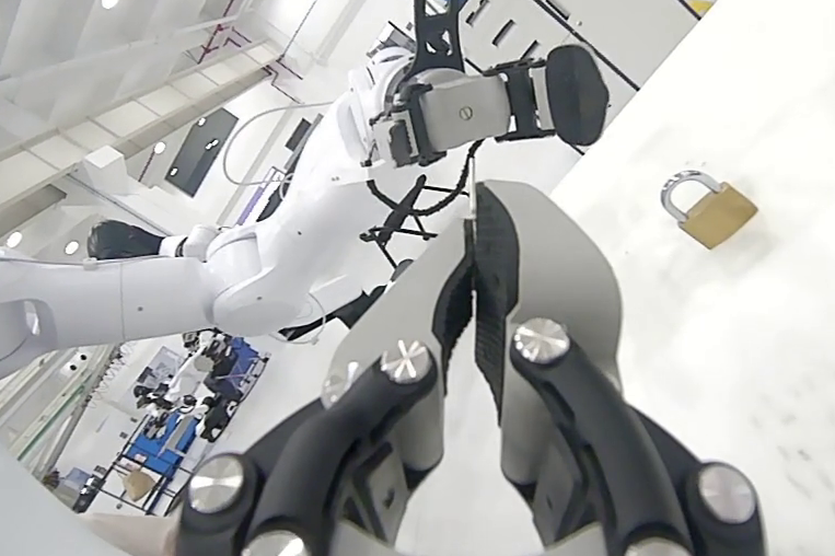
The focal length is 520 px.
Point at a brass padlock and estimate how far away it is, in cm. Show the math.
Position in the image: (721, 209)
Edge pixels: (680, 227), (725, 183)
Size in pixels = √((725 − 680)² + (227 − 183)²) = 63 px
True size ≈ 4.2 cm
Distance from the camera = focal length × true size / size in pixels = 520 × 4.2 / 63 = 34.7 cm
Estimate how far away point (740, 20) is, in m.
0.518
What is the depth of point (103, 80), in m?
5.353
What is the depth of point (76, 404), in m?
4.821
